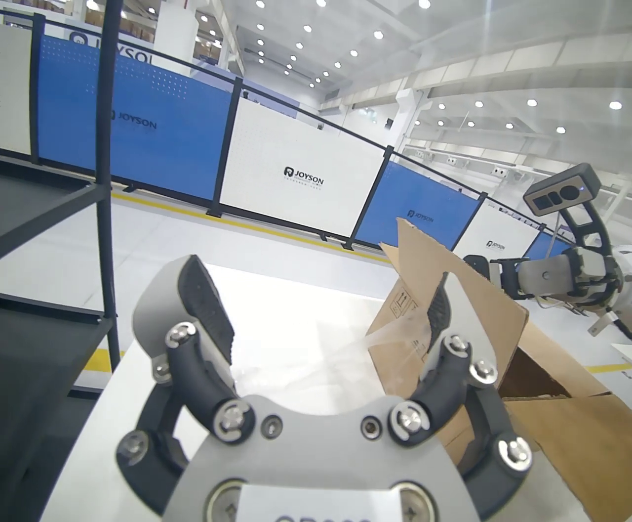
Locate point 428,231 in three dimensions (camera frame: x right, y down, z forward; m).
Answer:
(1.352, -0.374, 2.992)

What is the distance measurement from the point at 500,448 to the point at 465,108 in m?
8.493

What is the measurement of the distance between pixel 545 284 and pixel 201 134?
2.375 m

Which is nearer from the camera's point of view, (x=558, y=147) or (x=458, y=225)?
(x=458, y=225)

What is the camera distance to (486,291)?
215 millimetres

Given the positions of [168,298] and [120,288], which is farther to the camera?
[120,288]

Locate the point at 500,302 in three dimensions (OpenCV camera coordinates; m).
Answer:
(0.156, 0.036, 0.202)

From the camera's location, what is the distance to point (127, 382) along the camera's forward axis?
26.8cm

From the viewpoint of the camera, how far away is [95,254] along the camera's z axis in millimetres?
1290

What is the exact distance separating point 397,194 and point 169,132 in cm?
225.3

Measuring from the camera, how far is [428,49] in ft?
18.320

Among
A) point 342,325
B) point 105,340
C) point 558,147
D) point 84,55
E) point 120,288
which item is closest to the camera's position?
point 342,325

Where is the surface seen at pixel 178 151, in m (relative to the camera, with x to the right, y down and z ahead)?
(-1.233, -0.940, 1.959)

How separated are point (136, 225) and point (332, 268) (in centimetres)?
161.2

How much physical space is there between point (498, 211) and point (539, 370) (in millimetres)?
3450

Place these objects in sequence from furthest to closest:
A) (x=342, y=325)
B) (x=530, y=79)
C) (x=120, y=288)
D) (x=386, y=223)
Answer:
1. (x=530, y=79)
2. (x=386, y=223)
3. (x=120, y=288)
4. (x=342, y=325)

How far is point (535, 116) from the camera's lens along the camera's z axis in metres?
5.424

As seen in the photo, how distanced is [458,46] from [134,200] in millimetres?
7162

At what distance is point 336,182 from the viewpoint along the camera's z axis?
242.1cm

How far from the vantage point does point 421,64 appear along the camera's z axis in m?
5.790

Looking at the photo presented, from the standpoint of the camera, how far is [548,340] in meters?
0.417

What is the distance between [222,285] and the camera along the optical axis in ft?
1.577
